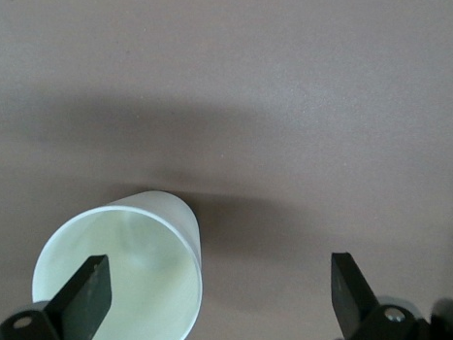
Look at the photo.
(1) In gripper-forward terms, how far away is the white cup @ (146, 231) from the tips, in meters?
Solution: about 0.081 meters
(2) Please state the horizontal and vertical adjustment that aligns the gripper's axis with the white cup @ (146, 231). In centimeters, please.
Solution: left by 5.3 centimeters / down by 2.2 centimeters
